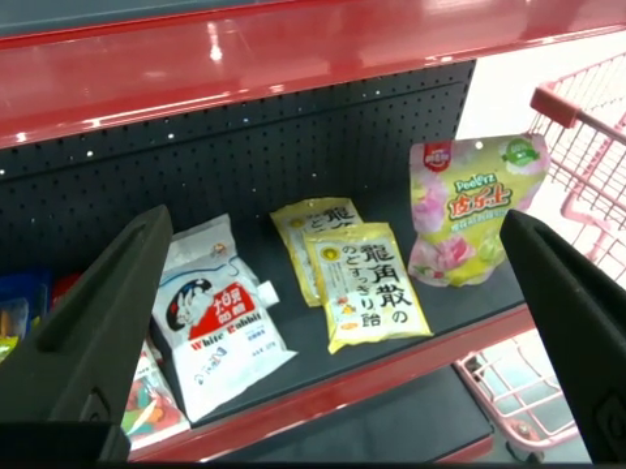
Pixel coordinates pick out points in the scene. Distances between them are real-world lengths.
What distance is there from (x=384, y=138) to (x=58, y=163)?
1.497ft

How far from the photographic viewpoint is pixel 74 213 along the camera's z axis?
55.6 centimetres

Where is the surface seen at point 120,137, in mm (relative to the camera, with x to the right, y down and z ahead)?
(-235, -118, 517)

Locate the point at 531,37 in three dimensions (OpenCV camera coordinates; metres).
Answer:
(0.119, -0.107, 0.234)

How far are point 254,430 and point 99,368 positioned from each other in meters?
0.447

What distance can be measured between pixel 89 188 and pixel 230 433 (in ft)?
1.150

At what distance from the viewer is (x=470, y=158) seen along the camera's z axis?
0.513 meters

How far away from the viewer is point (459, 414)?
855 millimetres

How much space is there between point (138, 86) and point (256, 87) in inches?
2.00

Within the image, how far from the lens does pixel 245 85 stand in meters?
0.196

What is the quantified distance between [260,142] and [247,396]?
334 mm

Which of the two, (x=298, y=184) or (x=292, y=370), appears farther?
(x=298, y=184)

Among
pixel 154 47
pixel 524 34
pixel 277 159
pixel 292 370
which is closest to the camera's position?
pixel 154 47

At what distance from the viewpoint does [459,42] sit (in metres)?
0.222

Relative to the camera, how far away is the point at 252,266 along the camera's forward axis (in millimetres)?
614

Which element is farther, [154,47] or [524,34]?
[524,34]

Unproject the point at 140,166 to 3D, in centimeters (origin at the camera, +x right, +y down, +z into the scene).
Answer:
(-22.5, -8.8, 55.1)

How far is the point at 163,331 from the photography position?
501 millimetres

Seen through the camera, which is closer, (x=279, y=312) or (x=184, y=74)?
(x=184, y=74)

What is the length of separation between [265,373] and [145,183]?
29.6 centimetres

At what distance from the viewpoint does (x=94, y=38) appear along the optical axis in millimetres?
173

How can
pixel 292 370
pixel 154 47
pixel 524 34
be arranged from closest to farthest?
pixel 154 47 < pixel 524 34 < pixel 292 370

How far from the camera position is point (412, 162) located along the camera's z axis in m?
0.507
